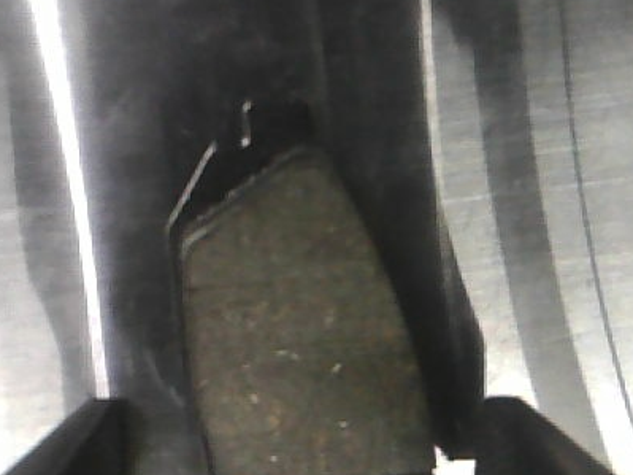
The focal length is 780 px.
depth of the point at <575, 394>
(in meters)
0.131 m from the camera.
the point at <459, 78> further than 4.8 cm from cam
yes
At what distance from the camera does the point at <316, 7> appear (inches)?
Roughly 4.5 in from the viewpoint.
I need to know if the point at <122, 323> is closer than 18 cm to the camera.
yes
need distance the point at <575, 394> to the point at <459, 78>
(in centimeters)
That's roughly 5.6 cm.
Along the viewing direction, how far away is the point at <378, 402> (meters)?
Roughly 0.115 m.
